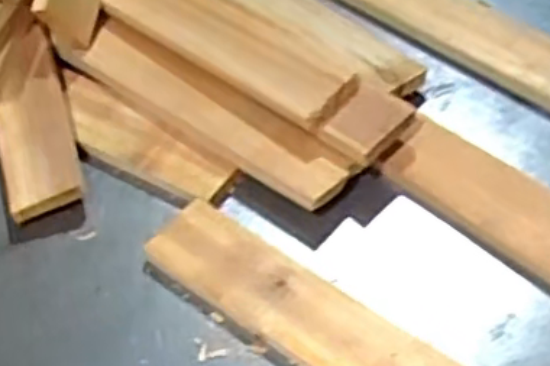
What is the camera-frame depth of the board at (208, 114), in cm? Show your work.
Opposite edges: (90, 44), (338, 194)
Actual size across the line of sight ≈ 23.3 cm
Size in the image = √((338 − 90)² + (194 − 44)²) = 290 px
Focal length ≈ 870 px
Distance from the camera = focal length × actual size ÷ size in the image = 870 × 23.3 ÷ 290 = 69.9 cm
